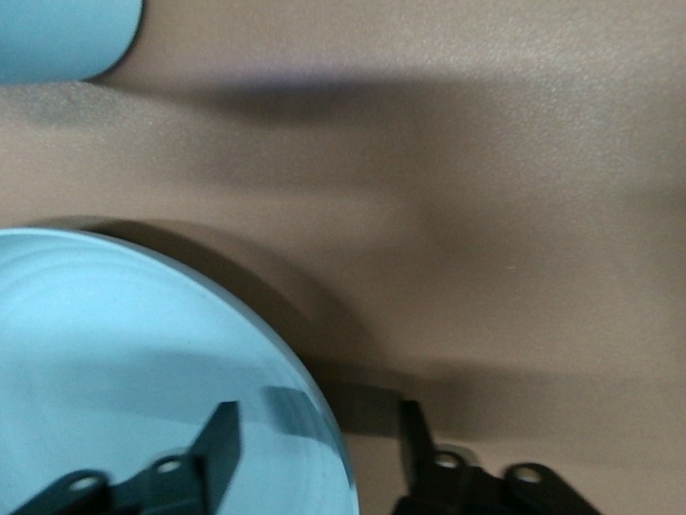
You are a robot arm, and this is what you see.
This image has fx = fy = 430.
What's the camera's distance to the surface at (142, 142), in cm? Estimated at 14.5 cm.
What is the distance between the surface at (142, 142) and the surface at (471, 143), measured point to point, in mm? About 108 mm.
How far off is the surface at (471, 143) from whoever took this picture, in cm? Around 12.8 cm.
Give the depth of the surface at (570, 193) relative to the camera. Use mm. That's 127 mm.
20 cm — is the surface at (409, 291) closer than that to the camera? yes
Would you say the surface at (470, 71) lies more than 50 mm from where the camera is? yes
